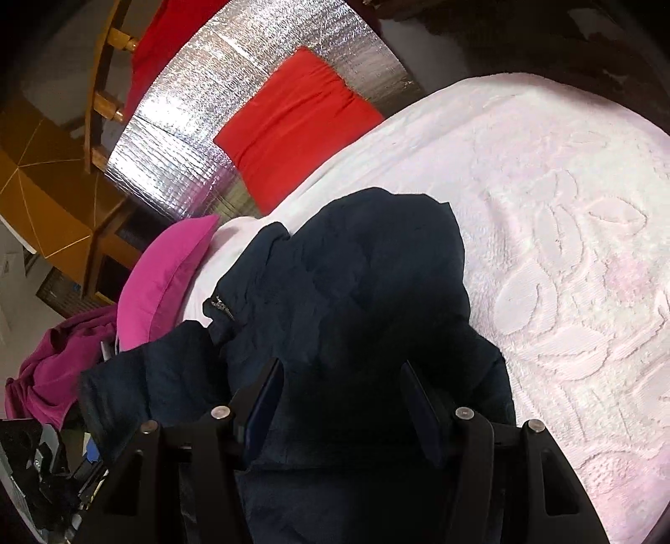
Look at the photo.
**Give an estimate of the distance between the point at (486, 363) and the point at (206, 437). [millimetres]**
About 117 millimeters.

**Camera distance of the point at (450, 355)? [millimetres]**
About 112 millimeters.

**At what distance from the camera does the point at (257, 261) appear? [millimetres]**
About 305 millimeters.

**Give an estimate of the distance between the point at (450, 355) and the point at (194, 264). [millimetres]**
About 500 millimeters.

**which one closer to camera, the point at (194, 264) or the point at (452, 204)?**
The point at (452, 204).

